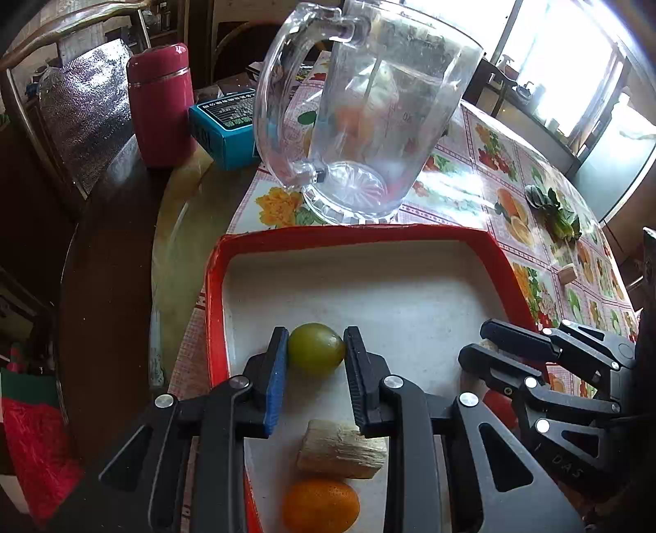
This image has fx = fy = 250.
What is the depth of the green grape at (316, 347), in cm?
11.6
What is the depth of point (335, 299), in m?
0.145
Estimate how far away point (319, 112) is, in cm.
13.1
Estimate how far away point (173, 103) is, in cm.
17.3
